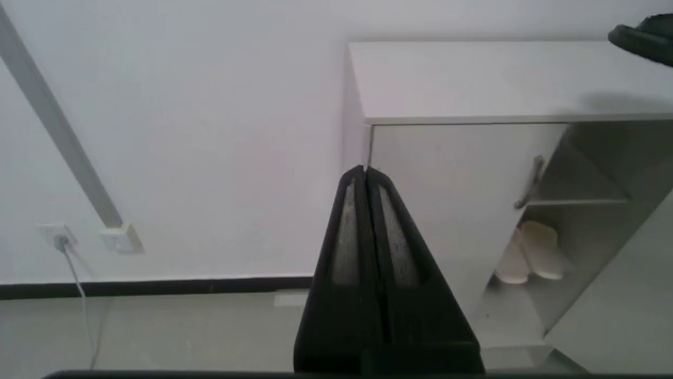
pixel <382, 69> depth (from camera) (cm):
47.3
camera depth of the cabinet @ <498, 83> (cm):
44.5
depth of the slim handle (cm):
45.4
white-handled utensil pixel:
Not in the image.
